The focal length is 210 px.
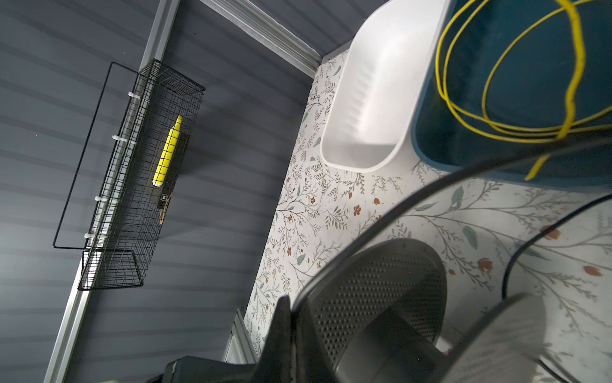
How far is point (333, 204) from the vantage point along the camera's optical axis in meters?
0.409

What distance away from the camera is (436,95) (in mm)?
238

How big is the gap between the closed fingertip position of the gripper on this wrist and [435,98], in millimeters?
257

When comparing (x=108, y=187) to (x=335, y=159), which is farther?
(x=108, y=187)

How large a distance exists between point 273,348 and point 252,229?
0.596 m

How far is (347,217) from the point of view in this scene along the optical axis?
0.372 m

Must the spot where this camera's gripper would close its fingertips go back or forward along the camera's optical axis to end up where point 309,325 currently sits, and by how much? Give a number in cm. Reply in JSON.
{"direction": "back", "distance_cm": 2.0}

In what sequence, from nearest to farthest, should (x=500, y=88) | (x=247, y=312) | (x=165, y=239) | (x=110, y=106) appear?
(x=500, y=88) → (x=110, y=106) → (x=165, y=239) → (x=247, y=312)

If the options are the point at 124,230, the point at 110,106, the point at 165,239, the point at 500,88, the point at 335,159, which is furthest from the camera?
the point at 165,239

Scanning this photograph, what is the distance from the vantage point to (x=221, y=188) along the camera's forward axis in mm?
584

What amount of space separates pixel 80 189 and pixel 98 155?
75 mm

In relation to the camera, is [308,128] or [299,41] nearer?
[308,128]

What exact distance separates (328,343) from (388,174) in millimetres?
220

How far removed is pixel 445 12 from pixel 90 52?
23.86 inches

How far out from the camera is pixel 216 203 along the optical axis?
0.584 meters

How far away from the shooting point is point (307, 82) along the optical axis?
667 millimetres

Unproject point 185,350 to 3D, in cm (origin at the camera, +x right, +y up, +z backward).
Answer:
(-30.6, -43.0, -60.1)

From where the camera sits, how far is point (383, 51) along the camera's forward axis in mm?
379

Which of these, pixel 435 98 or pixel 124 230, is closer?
pixel 435 98

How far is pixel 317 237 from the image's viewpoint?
1.397ft

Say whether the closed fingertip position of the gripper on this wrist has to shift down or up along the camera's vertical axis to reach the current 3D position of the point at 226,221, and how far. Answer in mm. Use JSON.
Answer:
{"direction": "down", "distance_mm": 41}

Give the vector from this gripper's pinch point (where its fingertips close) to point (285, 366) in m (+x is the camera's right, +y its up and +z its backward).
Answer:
(-0.002, 0.004, 0.035)

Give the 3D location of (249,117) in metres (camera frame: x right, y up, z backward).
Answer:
(-0.125, 0.180, -0.594)

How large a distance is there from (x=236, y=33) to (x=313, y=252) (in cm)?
53.7

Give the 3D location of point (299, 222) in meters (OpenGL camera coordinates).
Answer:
(0.010, -0.076, -0.493)

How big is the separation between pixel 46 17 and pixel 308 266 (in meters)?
0.653

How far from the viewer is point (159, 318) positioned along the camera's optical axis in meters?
0.558
